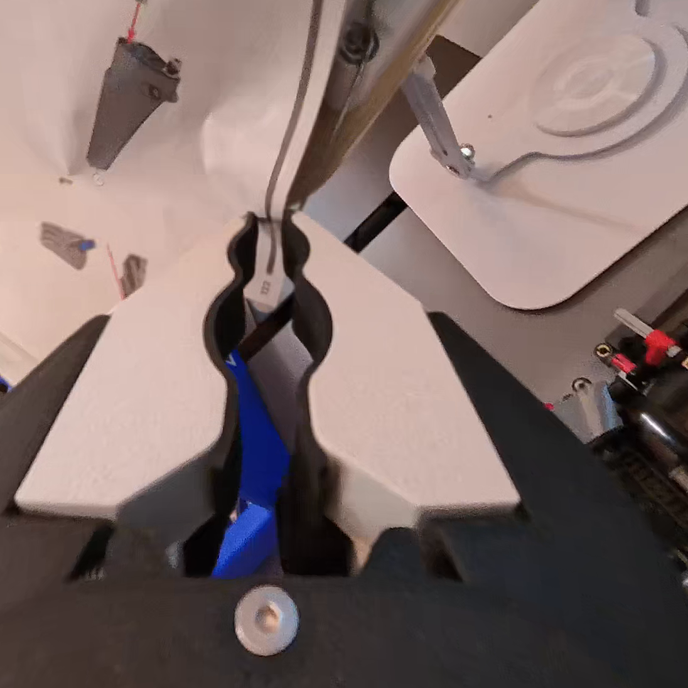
**Pick the nearer of point (582, 44) and point (80, 476).**
Point (80, 476)

**Please estimate how far point (638, 311) lies from point (80, 476). Measure in millimetres.**
Around 239 mm

**I want to know how far point (204, 203) is from the camera. Measure in millimetres.**
Around 140 mm

**How far back from the lens is point (186, 288)? Measure in millimetres.**
Around 97 mm

**What is the depth value of point (638, 311)? Measure in millimetres.**
Around 241 mm

**Estimate the distance from the camera to point (113, 479). Measure in millimetres.**
Around 66 mm

**how far between point (204, 203) and point (186, 288)
Measure in millimetres.**
Around 54 mm

